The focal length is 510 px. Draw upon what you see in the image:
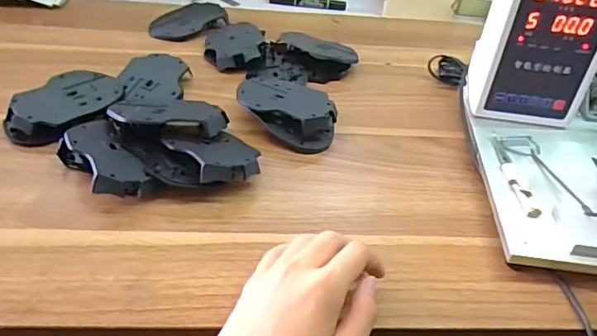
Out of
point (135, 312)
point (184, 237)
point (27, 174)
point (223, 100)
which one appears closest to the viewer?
point (135, 312)

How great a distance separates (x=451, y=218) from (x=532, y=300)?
99 millimetres

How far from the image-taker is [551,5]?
1.582ft

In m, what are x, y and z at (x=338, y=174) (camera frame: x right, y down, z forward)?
(0.040, 0.006, 0.504)

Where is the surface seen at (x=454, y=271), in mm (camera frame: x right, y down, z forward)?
(127, 84, 413)

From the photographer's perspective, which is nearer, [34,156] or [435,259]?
[435,259]

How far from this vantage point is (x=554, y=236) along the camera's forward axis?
41.7 cm

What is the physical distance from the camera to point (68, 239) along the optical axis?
40.9 centimetres

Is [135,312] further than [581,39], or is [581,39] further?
[581,39]

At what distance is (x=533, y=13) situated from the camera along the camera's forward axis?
0.489 m

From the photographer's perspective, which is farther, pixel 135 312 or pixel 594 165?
pixel 594 165

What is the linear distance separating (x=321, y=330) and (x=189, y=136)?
0.264 m

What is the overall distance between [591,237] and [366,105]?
0.278 metres

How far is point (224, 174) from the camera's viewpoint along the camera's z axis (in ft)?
1.477

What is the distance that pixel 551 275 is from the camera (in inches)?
16.12

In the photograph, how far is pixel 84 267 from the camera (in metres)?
0.385

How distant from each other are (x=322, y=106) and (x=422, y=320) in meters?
0.256

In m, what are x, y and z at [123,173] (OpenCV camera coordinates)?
(-0.151, 0.005, 0.436)

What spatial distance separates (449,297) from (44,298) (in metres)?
0.300

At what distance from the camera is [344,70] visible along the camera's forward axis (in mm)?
659

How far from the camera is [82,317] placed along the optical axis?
351 millimetres

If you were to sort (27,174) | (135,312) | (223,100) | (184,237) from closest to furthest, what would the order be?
(135,312)
(184,237)
(27,174)
(223,100)

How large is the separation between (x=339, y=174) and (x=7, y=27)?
1.817 feet
